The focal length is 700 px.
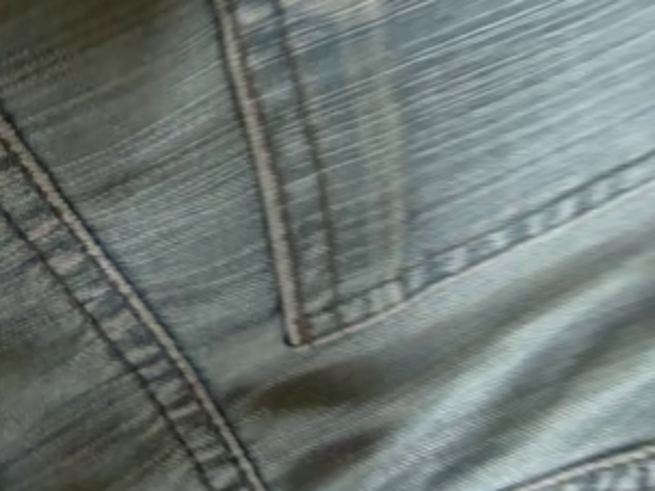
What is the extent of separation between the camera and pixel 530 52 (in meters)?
0.116

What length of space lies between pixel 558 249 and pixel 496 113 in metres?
0.032

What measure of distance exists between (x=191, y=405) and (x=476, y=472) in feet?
0.215

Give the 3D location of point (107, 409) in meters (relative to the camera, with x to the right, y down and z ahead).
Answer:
(-0.040, 0.030, 0.122)

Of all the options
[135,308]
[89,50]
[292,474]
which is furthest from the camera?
[292,474]

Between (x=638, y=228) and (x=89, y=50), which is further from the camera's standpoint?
(x=638, y=228)

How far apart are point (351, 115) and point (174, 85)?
1.10 inches

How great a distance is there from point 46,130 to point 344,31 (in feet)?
0.149

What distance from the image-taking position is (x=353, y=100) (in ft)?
0.364

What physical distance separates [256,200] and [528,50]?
4.8 cm

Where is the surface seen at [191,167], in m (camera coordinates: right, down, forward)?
(-0.021, -0.012, 0.108)

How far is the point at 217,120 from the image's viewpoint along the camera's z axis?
0.106 metres

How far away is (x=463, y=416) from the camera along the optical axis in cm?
14.6

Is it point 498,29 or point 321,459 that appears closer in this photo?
point 498,29

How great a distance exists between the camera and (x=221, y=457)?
5.26 inches

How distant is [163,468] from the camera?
0.429 ft

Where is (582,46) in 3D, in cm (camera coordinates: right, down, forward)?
(4.0, -3.1, 11.9)

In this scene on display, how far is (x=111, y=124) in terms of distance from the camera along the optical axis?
0.330 ft

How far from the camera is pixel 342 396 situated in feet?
0.445

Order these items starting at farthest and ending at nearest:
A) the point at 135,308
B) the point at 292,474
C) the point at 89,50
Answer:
the point at 292,474, the point at 135,308, the point at 89,50

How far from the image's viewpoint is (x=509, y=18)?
113mm

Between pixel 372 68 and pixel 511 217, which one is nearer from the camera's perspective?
pixel 372 68

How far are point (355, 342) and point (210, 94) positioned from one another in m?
0.054
